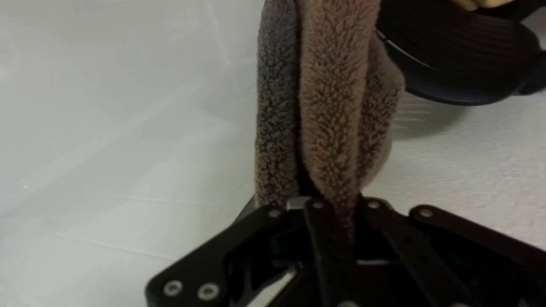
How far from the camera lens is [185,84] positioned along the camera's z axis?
1196 millimetres

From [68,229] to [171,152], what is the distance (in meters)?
0.271

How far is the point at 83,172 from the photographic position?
82.8cm

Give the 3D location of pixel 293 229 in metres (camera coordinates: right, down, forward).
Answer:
(0.008, 0.029, 0.121)

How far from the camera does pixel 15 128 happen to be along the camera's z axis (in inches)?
30.69

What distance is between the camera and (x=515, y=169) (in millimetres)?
373

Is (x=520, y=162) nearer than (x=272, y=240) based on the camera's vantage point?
No

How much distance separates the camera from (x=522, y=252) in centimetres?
9.7

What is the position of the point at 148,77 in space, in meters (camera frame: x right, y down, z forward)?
(-0.423, -0.264, 1.069)

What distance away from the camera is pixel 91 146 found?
3.056ft

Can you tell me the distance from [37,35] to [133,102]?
30.3 cm

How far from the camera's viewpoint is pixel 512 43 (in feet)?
1.560

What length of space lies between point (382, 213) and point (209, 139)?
2.242 ft

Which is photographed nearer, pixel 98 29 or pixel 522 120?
pixel 522 120

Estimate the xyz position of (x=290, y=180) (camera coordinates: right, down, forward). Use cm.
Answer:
(0.8, 1.2, 14.7)

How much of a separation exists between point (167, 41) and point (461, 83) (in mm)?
986

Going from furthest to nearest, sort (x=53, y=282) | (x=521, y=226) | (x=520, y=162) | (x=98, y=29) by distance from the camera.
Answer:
1. (x=98, y=29)
2. (x=53, y=282)
3. (x=520, y=162)
4. (x=521, y=226)

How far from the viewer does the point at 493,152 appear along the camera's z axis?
409mm

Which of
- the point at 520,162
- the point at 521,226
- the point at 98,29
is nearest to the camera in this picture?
the point at 521,226

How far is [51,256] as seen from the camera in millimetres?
524

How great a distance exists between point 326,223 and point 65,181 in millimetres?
886

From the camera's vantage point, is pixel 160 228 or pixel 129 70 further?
pixel 129 70

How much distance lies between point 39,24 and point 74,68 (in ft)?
0.411
